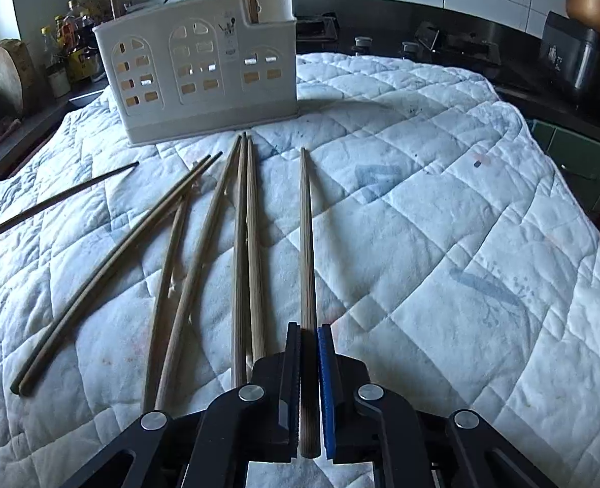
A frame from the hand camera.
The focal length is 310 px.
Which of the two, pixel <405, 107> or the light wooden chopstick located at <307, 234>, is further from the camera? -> pixel <405, 107>
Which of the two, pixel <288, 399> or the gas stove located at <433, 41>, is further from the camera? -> the gas stove located at <433, 41>
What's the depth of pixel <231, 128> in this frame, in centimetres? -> 30.4 cm
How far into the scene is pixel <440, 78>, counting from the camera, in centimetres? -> 42.0 cm
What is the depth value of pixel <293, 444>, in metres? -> 0.067 m
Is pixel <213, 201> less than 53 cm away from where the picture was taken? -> yes
